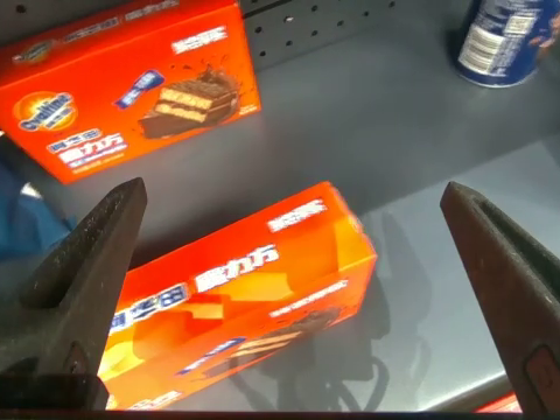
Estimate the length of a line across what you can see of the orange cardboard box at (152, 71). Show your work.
True span: about 17.0 cm
Edge pixels: (0, 128), (245, 38)
Span in pixels = sqrt((245 - 0)^2 + (128 - 38)^2) = 261 px
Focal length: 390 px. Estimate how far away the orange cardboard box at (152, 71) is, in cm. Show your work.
Depth = focal length * true span / span in pixels = 390 * 17.0 / 261 = 25.4 cm
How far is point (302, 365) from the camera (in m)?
0.225
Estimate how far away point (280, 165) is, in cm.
29.1
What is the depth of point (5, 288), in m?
0.267
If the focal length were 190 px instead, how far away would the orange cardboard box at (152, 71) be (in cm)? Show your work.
Depth = focal length * true span / span in pixels = 190 * 17.0 / 261 = 12.4 cm
